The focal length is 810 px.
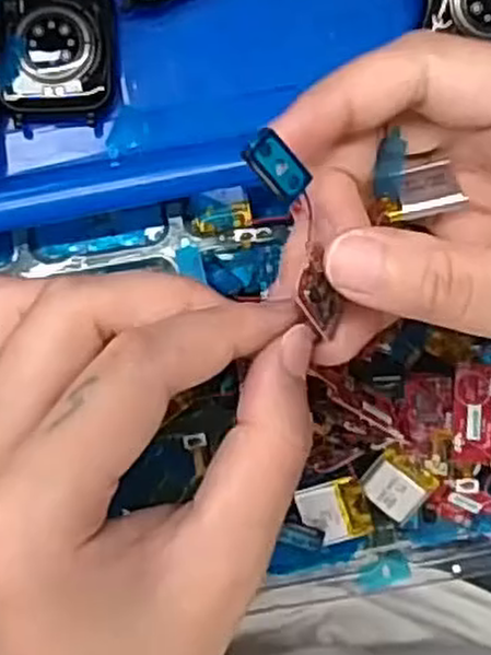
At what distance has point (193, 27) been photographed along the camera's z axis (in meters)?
0.252

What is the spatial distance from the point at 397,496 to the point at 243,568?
9.0 cm

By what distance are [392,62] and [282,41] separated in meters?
0.095

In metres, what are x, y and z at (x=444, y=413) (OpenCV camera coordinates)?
(0.061, 0.026, 0.254)

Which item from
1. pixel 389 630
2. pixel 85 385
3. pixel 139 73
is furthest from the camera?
pixel 389 630

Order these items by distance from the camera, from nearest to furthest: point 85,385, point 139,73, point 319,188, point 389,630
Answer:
point 85,385 < point 319,188 < point 139,73 < point 389,630

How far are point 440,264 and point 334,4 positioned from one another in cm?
12.3

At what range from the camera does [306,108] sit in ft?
0.561

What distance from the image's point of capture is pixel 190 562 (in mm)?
176

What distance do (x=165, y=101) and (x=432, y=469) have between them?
0.464 ft

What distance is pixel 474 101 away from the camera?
0.175 meters

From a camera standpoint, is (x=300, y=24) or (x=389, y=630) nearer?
(x=300, y=24)

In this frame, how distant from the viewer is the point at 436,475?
25.1cm

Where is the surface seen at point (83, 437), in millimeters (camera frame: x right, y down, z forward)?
(-31, 21, 159)

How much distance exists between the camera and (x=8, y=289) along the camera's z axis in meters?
0.189

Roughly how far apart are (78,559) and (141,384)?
35 mm

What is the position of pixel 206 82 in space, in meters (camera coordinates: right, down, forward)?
(-0.013, -0.080, 0.257)

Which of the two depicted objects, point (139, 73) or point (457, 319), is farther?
point (139, 73)

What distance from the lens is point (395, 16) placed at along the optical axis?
0.254 m

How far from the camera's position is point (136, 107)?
0.252 metres

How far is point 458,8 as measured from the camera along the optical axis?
0.238 metres

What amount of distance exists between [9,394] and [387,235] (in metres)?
0.089

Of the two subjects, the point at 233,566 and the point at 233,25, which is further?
the point at 233,25
